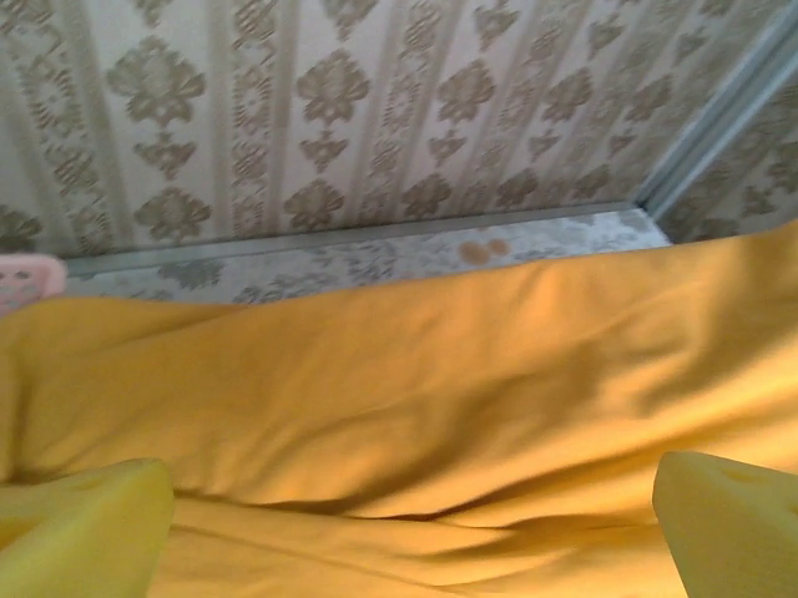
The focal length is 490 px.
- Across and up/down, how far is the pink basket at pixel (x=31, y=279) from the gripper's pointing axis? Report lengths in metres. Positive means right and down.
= [-0.265, 0.064]
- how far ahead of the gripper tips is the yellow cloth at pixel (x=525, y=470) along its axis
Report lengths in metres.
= 0.103
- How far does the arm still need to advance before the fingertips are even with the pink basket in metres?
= 0.241
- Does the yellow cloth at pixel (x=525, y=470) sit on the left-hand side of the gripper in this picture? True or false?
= False
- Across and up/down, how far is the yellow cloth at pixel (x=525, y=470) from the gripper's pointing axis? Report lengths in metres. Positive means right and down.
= [0.056, 0.102]
